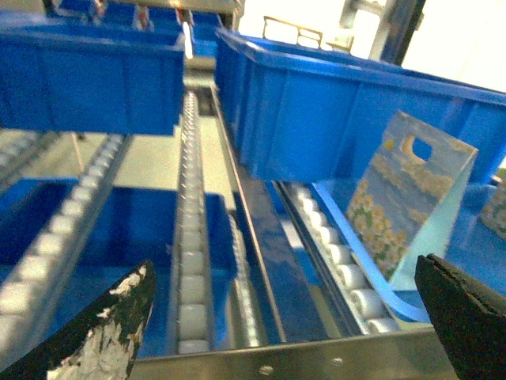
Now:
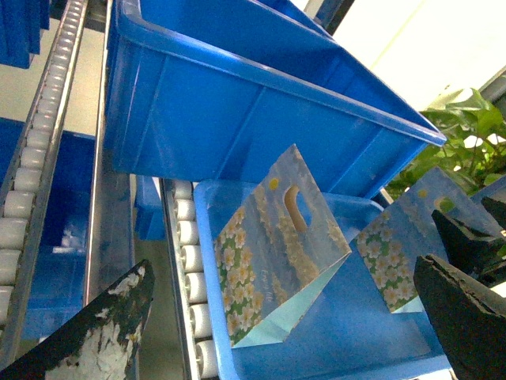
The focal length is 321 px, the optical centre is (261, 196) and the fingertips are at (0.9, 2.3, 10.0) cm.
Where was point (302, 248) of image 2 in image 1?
[430, 172]
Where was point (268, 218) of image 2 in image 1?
[391, 170]
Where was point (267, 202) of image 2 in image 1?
[387, 159]
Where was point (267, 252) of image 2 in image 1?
[397, 197]
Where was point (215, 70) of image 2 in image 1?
[321, 77]
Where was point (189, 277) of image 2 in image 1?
[329, 248]
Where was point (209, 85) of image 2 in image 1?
[318, 91]
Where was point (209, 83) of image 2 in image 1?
[317, 89]
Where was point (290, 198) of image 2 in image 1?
[407, 148]
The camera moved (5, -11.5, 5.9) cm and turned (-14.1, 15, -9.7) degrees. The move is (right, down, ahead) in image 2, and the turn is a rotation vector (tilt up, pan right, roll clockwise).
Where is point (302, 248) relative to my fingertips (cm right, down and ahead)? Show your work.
In image 1: (430, 172)
Lens distortion: small
Without the rotation = (430, 172) rotated by (14.1, -15, 9.7) degrees = (346, 117)
Disparity in y = 117 - 248 = -131 px
Pixels from centre = 117 - 196 = -79 px
Depth = (focal length · move down - pixels from centre · move ahead) / disparity = (321 · (-11.5) - (-79) · 5.9) / (-131) = (-3691.5 - (-466.1)) / (-131) = -3225.4 / (-131) = 24.6 cm
Right of the camera = (x - centre x) · depth / focal length = (302 - 261) · 24.6 / 321 = 3.1 cm
Down from the camera = (y - centre y) · depth / focal length = (248 - 196) · 24.6 / 321 = 4.0 cm
Offset = (right, down, depth) - fingertips = (3.1, 4.0, 24.6) - (0.9, 2.3, 10.0) = (2.2, 1.7, 14.6) cm
Is that point where the fingertips would close? no
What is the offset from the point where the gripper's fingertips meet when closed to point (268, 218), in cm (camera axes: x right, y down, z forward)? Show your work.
In image 1: (391, 170)
Lens distortion: small
Without the rotation = (391, 170) rotated by (14.1, -15, 9.7) degrees = (313, 107)
Disparity in y = 107 - 218 = -111 px
Pixels from centre = 107 - 196 = -89 px
Depth = (focal length · move down - pixels from centre · move ahead) / disparity = (321 · (-11.5) - (-89) · 5.9) / (-111) = (-3691.5 - (-525.1)) / (-111) = -3166.4 / (-111) = 28.5 cm
Right of the camera = (x - centre x) · depth / focal length = (268 - 261) · 28.5 / 321 = 0.6 cm
Down from the camera = (y - centre y) · depth / focal length = (218 - 196) · 28.5 / 321 = 2.0 cm
Offset = (right, down, depth) - fingertips = (0.6, 2.0, 28.5) - (0.9, 2.3, 10.0) = (-0.3, -0.3, 18.5) cm
Is that point where the fingertips would close? no
